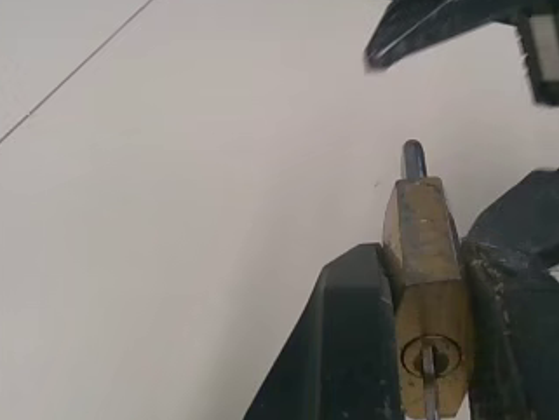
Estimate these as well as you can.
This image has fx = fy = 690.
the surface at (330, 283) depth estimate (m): 0.086
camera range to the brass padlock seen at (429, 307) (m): 0.087
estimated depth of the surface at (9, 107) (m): 0.376
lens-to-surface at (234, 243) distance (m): 0.307
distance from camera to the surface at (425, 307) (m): 0.087
